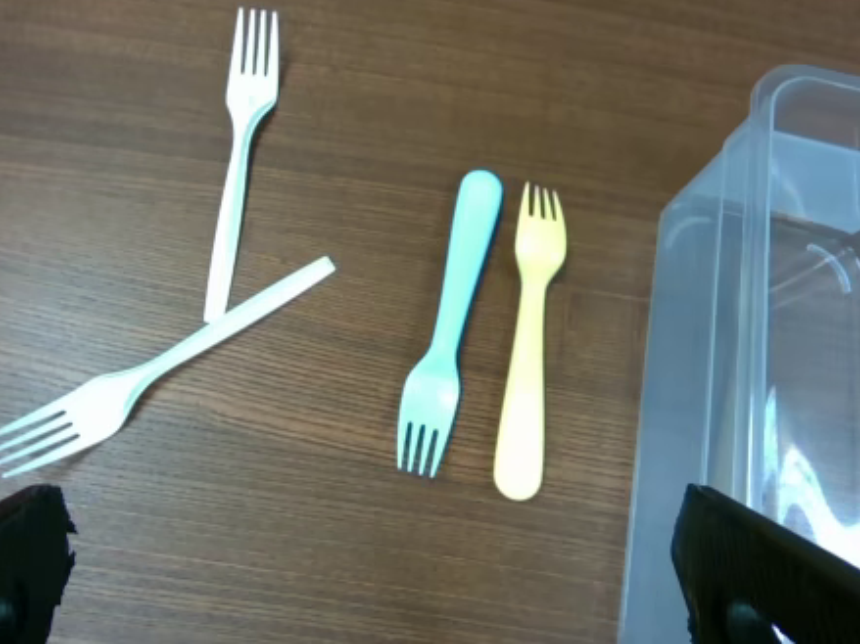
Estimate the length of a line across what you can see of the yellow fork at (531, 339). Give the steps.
True size ≈ 15.8 cm
Edge pixels: (516, 500), (546, 190)
Apparent size = sqrt((546 - 516)^2 + (500 - 190)^2) = 311 px
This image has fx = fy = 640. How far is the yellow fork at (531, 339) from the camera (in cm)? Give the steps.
Distance from the camera = focal length * true size / apparent size = 640 * 15.8 / 311 = 32.5 cm
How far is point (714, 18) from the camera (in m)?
0.388
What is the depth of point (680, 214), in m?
0.320
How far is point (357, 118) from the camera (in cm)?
34.5
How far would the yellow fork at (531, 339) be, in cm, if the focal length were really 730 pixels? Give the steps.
Distance from the camera = focal length * true size / apparent size = 730 * 15.8 / 311 = 37.1 cm
